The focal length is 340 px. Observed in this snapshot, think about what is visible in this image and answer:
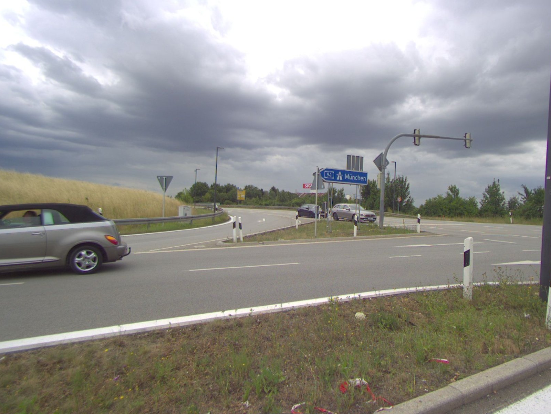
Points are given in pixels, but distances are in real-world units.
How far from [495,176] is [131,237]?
157 ft

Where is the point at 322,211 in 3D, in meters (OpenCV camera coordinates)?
(4.70, 0.44, 33.53)

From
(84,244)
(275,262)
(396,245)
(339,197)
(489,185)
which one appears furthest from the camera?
(339,197)

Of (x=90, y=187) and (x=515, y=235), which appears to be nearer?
(x=515, y=235)

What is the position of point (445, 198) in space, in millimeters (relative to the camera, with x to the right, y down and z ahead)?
(22396, -1117, 43673)

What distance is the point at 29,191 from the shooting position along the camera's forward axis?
22.9m

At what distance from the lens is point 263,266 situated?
8.33m

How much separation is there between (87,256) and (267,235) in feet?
28.7

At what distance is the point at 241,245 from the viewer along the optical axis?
1233 centimetres

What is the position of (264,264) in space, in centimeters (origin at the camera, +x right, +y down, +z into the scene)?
(-25, 138, 850)

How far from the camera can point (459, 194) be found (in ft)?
147

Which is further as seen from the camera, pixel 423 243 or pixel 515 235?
pixel 515 235

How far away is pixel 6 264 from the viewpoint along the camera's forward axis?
6.96 metres

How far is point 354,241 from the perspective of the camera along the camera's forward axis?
13535mm

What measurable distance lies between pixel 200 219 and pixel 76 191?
991 cm

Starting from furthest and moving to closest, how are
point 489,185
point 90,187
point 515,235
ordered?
point 489,185, point 90,187, point 515,235

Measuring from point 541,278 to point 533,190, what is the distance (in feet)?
151

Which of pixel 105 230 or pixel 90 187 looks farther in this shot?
pixel 90 187

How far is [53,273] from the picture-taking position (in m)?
7.39

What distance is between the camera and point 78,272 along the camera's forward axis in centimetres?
764

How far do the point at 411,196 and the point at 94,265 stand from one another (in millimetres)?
47912

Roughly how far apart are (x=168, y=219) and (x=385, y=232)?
13.7m

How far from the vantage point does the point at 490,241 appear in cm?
1383
